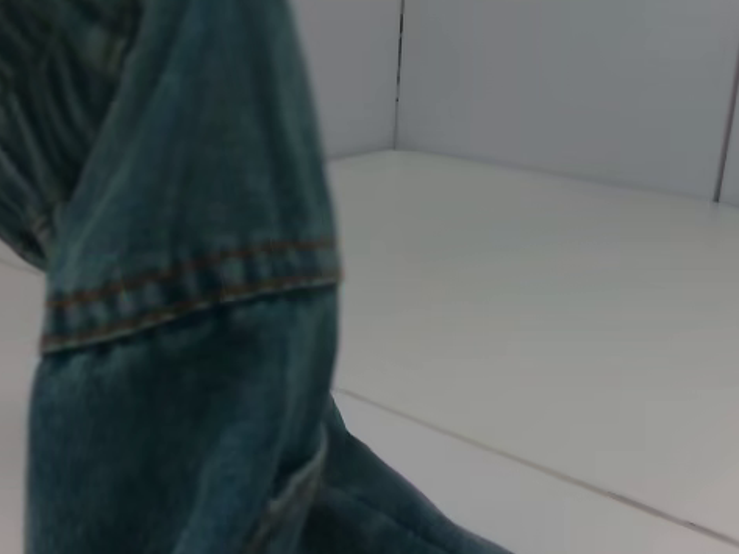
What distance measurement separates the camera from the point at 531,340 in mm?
567

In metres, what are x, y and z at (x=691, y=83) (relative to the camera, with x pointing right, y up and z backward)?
(0.303, 0.183, -0.914)

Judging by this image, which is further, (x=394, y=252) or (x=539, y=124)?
(x=539, y=124)

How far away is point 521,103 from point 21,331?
0.65 metres

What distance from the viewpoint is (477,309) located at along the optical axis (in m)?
0.61

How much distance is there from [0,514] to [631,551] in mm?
240

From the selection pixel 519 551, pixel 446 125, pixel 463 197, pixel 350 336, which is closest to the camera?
pixel 519 551

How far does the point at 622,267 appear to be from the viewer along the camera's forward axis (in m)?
0.73

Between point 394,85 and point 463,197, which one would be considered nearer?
point 463,197

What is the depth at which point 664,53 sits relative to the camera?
923 mm

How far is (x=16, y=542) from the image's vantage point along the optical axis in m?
0.34

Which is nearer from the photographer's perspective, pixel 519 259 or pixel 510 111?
pixel 519 259

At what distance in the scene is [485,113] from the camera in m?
1.06

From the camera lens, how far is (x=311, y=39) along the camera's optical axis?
1.00 m

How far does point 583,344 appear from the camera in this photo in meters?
0.57

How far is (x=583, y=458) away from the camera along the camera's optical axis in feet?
1.41

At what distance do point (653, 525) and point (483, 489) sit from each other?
0.220 feet

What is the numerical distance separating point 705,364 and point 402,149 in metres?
0.65

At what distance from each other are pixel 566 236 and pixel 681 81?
22.9 centimetres

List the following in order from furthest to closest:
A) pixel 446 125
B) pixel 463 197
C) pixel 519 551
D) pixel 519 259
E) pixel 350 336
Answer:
1. pixel 446 125
2. pixel 463 197
3. pixel 519 259
4. pixel 350 336
5. pixel 519 551

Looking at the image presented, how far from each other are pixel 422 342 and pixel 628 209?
426 mm

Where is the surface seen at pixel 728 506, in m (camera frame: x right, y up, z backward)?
(0.146, -0.094, -0.396)

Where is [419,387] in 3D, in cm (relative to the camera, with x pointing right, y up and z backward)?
(2.6, -5.8, -49.3)
